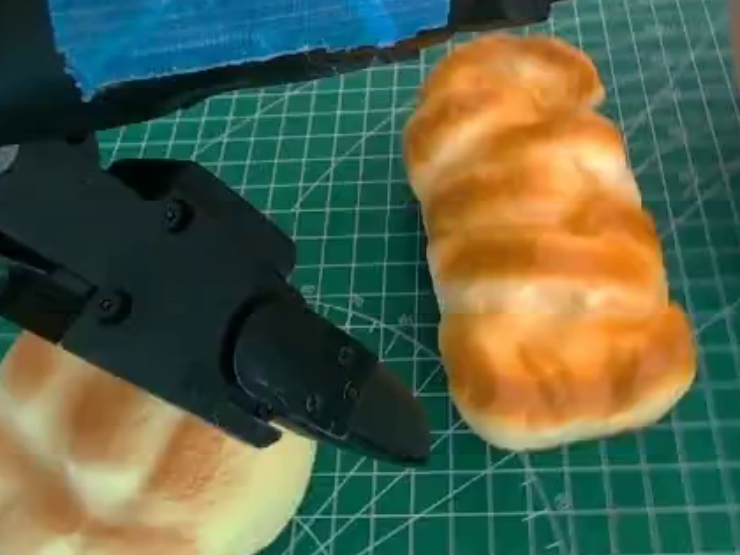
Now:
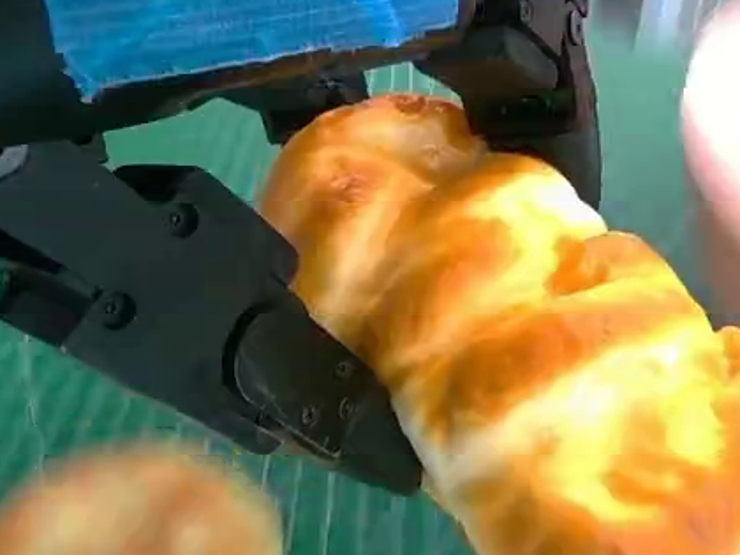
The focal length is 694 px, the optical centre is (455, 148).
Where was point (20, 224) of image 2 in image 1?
on the gripper
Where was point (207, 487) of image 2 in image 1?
hidden
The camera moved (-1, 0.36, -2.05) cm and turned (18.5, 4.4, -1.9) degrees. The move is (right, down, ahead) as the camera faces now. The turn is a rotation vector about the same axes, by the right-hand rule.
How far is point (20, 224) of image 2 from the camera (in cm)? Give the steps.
Match in image 1: it moves with the camera, so can't triangulate
Depth by eye ≈ 6.6 cm
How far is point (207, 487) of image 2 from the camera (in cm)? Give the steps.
Match in image 1: hidden, so can't triangulate
Depth by eye ≈ 16.0 cm
